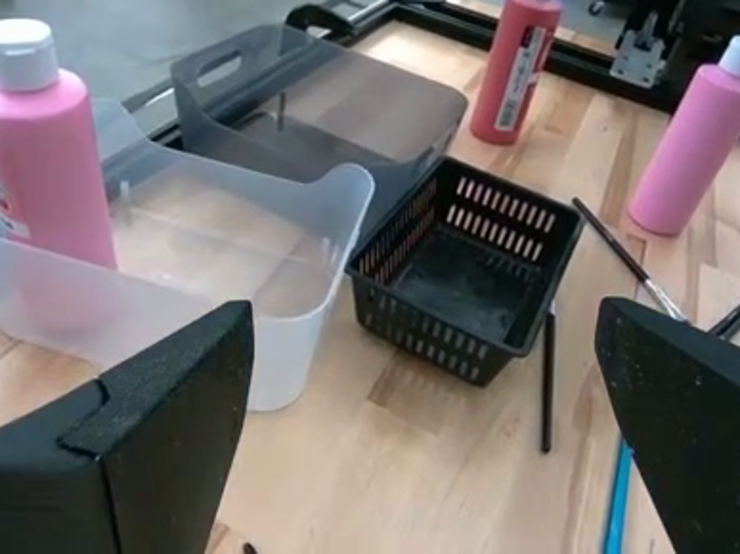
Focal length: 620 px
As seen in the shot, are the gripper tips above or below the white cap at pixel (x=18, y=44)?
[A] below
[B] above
[A] below
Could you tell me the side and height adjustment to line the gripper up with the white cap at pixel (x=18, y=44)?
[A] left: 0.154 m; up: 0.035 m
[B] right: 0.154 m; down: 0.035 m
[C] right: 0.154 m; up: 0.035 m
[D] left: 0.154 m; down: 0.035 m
[A] left: 0.154 m; up: 0.035 m
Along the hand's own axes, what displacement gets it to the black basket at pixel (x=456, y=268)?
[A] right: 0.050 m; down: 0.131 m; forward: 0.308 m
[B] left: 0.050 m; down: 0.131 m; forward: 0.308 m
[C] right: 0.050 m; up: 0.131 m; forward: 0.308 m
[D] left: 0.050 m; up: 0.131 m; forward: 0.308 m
[A] right: 0.050 m; down: 0.131 m; forward: 0.308 m
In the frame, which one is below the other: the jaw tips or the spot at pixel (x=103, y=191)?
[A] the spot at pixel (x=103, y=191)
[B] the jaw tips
[B] the jaw tips
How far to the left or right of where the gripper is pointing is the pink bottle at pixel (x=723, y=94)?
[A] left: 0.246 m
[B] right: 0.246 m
[B] right: 0.246 m
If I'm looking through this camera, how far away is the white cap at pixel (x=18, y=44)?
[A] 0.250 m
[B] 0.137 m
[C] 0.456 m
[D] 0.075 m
[A] 0.250 m
